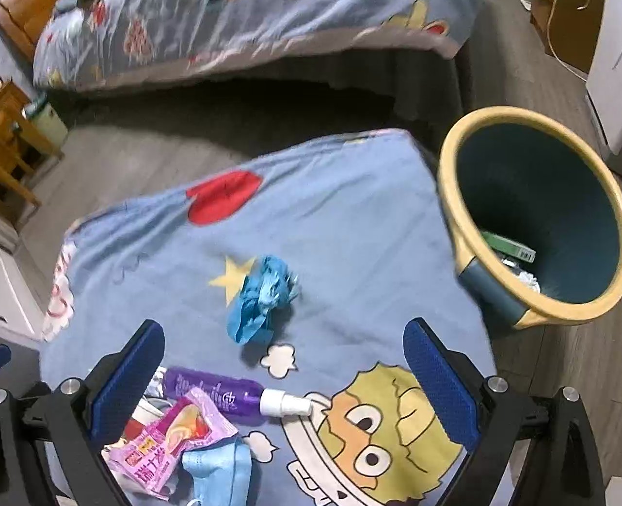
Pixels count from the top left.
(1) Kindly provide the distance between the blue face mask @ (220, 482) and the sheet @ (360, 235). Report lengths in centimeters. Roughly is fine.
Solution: about 24 centimeters
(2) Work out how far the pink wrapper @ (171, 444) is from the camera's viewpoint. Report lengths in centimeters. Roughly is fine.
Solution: about 18 centimeters
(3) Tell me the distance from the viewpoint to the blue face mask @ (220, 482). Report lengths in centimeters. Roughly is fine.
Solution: about 17 centimeters
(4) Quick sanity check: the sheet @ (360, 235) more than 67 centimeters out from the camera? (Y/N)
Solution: N
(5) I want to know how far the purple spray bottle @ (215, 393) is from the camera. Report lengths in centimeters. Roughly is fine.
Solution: about 20 centimeters
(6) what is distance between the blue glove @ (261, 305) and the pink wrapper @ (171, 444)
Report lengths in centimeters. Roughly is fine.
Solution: about 14 centimeters
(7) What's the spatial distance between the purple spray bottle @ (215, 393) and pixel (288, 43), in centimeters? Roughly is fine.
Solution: about 48 centimeters
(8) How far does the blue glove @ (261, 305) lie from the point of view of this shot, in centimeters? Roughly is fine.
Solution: about 23 centimeters
